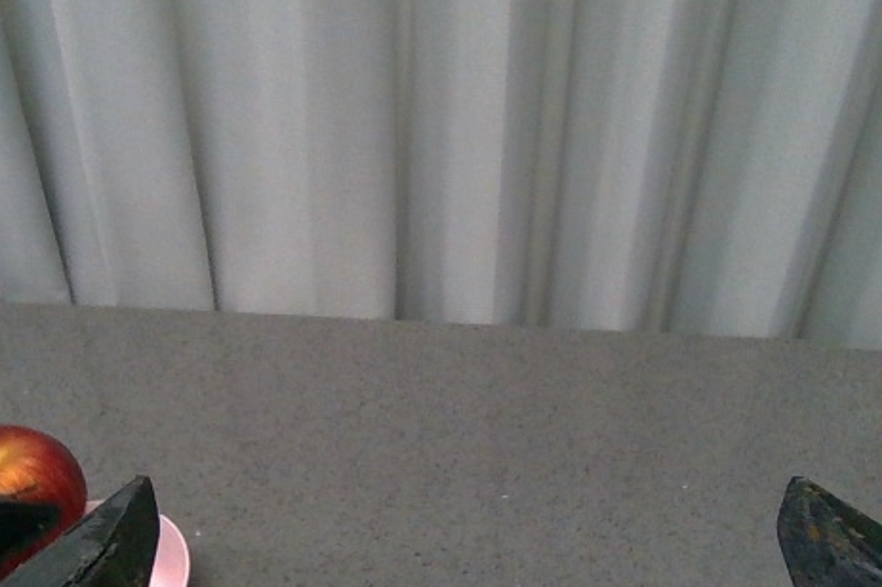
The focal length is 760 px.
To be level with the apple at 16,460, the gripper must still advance 20.6 cm.
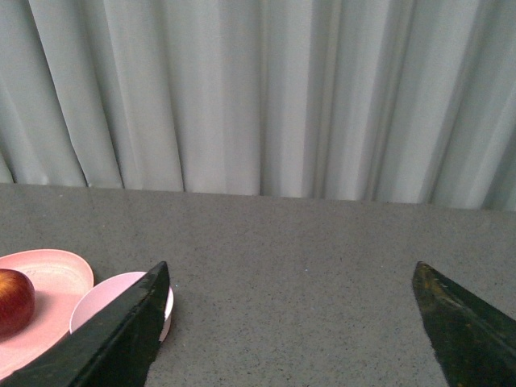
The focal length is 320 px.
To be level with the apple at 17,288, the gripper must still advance 21.2 cm.
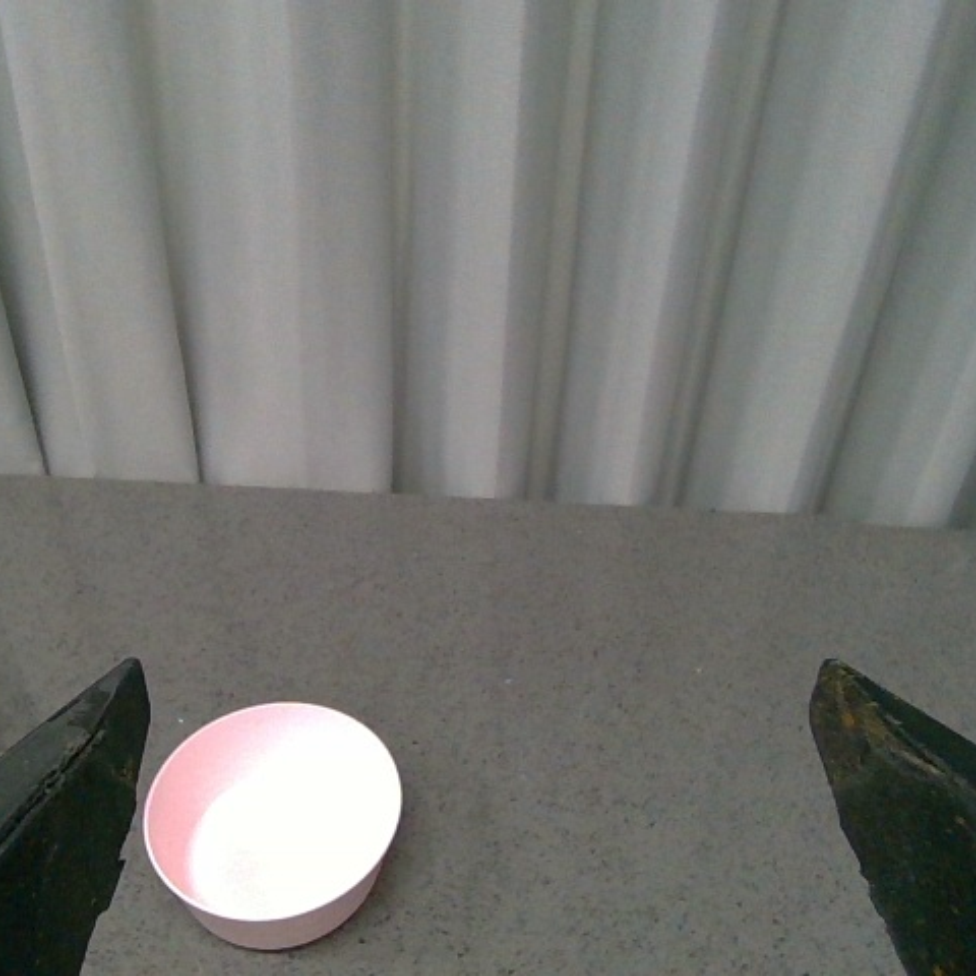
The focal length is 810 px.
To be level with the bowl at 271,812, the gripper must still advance 21.6 cm.
